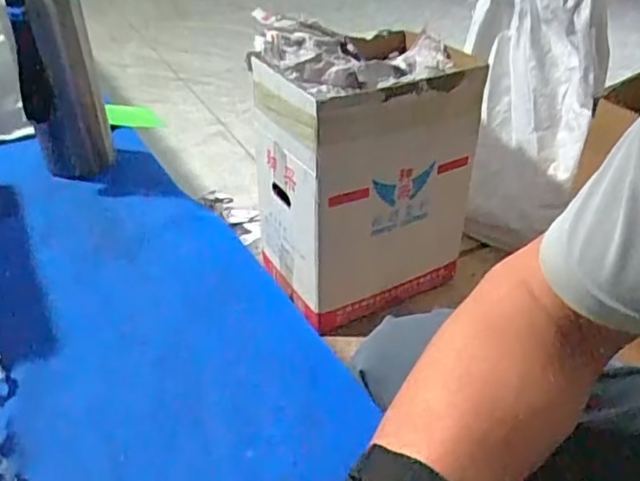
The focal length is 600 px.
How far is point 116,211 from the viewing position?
578 mm

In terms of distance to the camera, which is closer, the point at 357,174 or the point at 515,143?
the point at 357,174

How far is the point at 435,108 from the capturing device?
3.678 ft

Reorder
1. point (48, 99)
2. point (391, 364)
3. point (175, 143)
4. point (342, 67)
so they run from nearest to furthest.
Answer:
point (391, 364) < point (48, 99) < point (342, 67) < point (175, 143)

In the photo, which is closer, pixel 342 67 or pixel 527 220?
pixel 342 67

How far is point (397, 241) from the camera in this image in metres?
1.30

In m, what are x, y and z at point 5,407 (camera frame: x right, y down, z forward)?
(-0.204, 0.109, 0.386)

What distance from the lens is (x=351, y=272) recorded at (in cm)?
128.7

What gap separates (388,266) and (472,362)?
1020 mm

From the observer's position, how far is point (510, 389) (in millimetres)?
311

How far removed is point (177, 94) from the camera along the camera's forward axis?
2.78m

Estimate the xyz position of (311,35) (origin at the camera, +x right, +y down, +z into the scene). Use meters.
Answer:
(-0.017, -0.430, 1.245)

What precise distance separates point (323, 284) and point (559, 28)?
32.24 inches

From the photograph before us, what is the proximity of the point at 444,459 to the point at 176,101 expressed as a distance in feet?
8.68

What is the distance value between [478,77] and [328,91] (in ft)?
1.03

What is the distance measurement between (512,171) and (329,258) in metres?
0.54

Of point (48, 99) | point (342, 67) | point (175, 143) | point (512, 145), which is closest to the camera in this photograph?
point (48, 99)

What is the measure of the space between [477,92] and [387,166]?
23.5 cm

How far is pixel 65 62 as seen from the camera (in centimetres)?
60.4

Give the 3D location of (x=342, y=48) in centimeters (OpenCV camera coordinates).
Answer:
(4.7, -40.6, 126.1)

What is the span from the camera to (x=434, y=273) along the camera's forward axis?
4.724 feet

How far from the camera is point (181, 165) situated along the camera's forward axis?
2.22 metres
